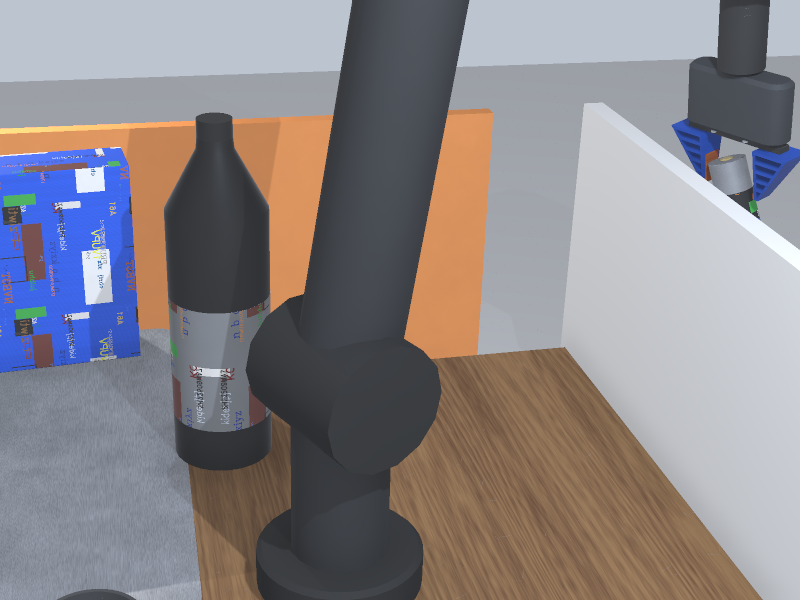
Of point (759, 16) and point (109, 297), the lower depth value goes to point (759, 16).
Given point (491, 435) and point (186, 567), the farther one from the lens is point (491, 435).
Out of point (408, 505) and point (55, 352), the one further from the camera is point (55, 352).
